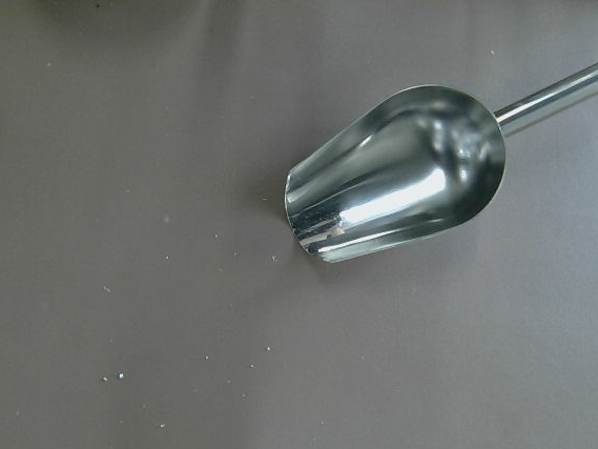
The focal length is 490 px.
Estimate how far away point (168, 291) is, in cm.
34.0
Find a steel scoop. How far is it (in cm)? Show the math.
Position in the image: (400, 172)
Edges: (442, 86), (486, 205)
Span in pixels = sqrt((486 - 442)**2 + (205 - 86)**2) = 127 px
Actual span ~ 8.1 cm
Distance = focal length * actual span / span in pixels = 490 * 8.1 / 127 = 31.3 cm
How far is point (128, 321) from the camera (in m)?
0.337
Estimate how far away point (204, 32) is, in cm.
36.5
